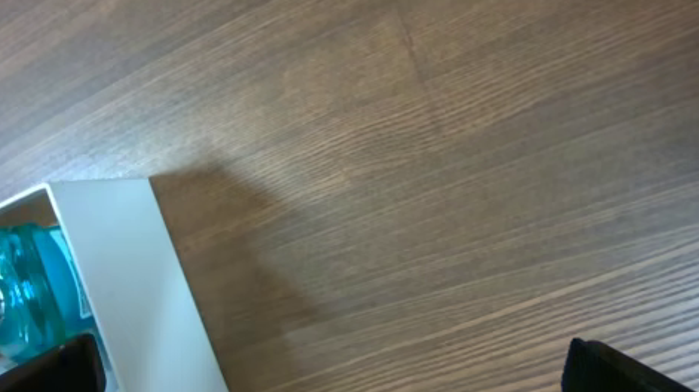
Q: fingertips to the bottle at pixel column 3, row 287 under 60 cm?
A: yep
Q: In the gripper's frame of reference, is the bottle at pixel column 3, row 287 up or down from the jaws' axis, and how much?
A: down: 8.4 cm
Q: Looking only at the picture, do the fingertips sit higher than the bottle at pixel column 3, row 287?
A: nope
